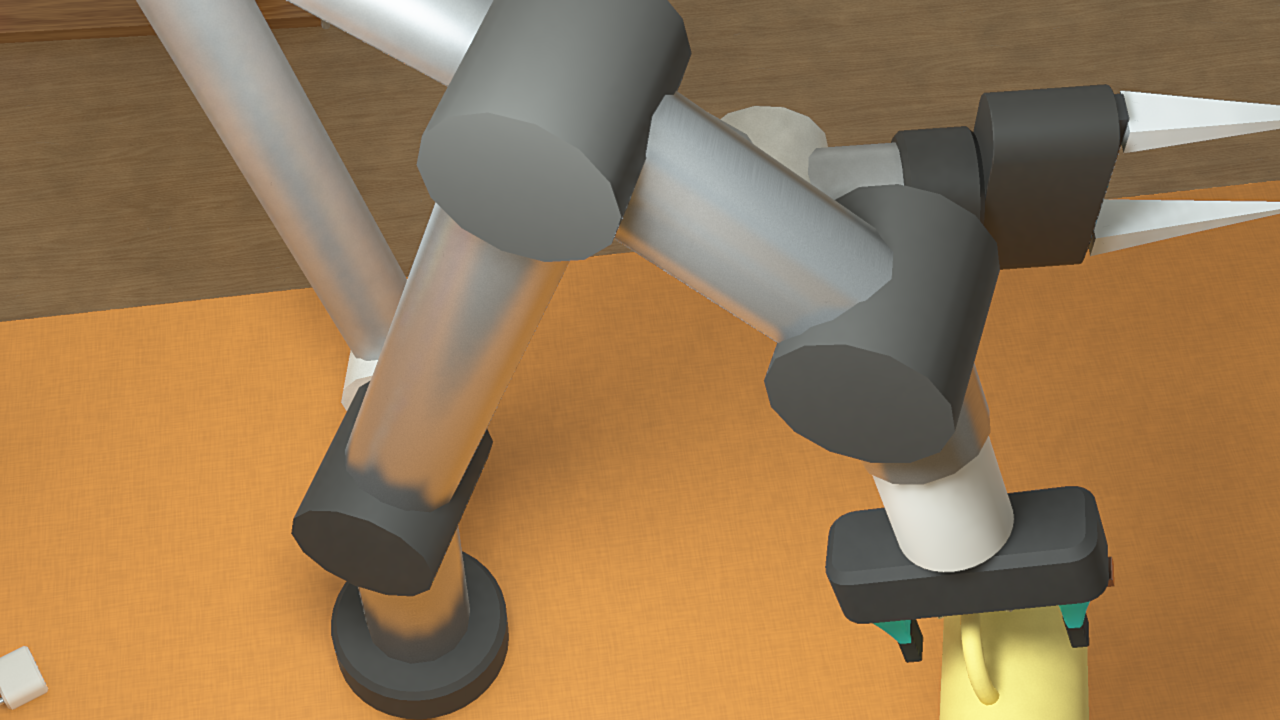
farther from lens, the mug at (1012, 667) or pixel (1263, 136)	Pixel (1263, 136).
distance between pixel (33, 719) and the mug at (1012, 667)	60 cm.
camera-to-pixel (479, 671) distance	116 cm.
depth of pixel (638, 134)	73 cm.
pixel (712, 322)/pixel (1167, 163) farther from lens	Pixel (1167, 163).
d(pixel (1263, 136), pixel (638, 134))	172 cm.
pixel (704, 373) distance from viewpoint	133 cm.
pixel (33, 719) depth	118 cm.
